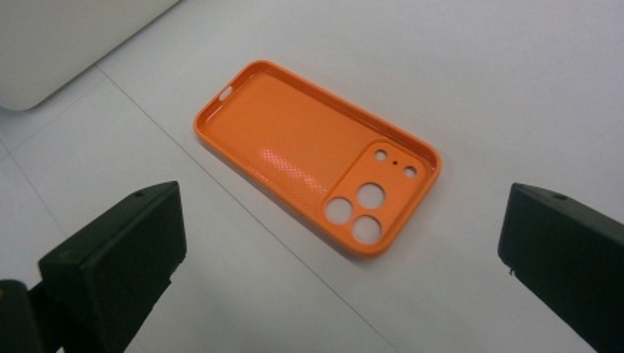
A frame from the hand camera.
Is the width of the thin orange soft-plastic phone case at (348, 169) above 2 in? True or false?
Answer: true
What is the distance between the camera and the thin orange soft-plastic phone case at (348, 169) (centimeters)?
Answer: 19.8
